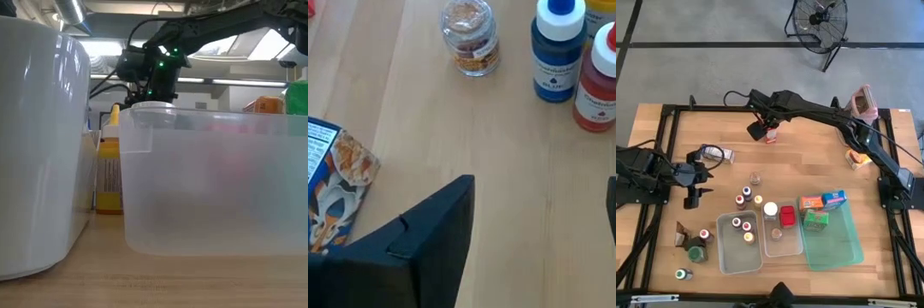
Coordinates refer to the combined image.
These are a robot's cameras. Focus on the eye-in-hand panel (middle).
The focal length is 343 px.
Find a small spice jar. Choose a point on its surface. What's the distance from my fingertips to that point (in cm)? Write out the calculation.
Where the fingertips would meet: at (540, 190), depth: about 11.0 cm
Small spice jar: at (471, 35), depth: about 24.0 cm
Ahead = object depth - fingertip depth = 24.0 - 11.0 = 13.0 cm
Right of the fingertips: about -3.6 cm
Down from the fingertips: about -8.6 cm
Straight-line distance = sqrt(ahead^2 + right^2 + down^2) = sqrt(13.0^2 + (-3.6)^2 + (-8.6)^2) = 16.0 cm
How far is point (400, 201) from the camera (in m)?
0.257
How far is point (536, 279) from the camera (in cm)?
23.1
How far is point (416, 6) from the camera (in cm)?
31.8
